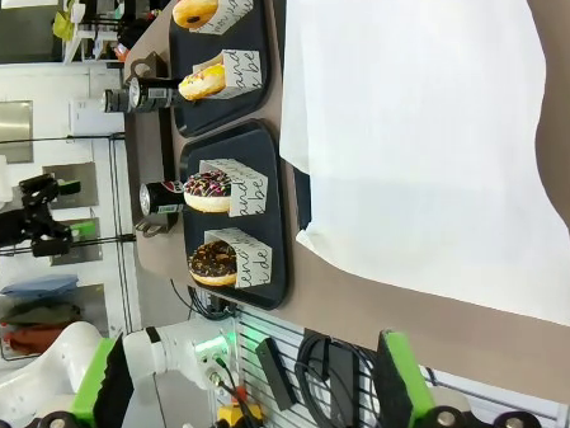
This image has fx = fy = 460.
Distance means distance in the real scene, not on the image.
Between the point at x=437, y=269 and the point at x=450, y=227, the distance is 3.7 centimeters.
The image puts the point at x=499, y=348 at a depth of 35.0 centimeters.
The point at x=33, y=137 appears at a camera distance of 384.1 centimeters.
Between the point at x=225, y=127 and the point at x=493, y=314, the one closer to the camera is the point at x=493, y=314.
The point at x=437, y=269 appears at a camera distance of 37.2 centimeters.
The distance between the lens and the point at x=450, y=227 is 37.4 centimeters.
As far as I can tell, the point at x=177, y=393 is 413.7 centimeters from the camera.
